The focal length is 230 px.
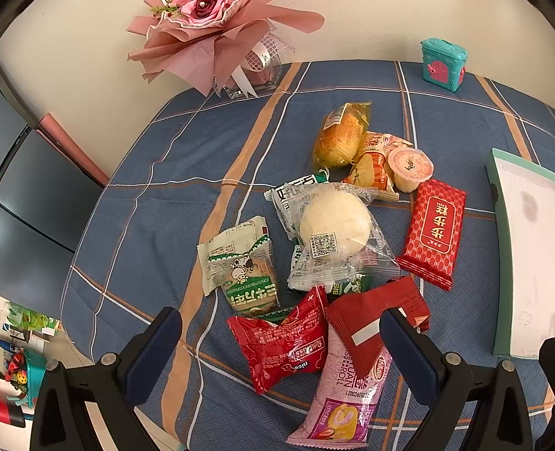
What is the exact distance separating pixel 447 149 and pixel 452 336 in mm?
220

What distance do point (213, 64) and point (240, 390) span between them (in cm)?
44.6

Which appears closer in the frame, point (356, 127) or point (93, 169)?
point (356, 127)

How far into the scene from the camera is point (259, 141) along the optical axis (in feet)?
1.077

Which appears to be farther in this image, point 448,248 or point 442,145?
point 442,145

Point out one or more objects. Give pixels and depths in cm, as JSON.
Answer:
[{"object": "red packet", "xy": [285, 350], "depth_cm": 15.0}, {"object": "snacks", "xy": [334, 247], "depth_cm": 15.3}]

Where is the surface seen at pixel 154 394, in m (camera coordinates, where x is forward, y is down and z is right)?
(0.186, 0.190, -0.143)

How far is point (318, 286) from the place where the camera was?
0.580 feet

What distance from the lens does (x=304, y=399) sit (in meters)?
0.151

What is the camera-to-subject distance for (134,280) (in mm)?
277

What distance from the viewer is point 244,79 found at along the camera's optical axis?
336 mm

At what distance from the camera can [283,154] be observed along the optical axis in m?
0.299

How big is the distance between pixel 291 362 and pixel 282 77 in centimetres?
50.3

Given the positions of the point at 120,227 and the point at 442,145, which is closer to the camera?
the point at 442,145

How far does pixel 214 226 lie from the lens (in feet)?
0.895

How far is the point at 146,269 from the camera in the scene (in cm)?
27.8

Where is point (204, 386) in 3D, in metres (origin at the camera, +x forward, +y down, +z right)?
(0.180, 0.157, -0.073)

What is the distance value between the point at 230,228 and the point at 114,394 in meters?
0.209
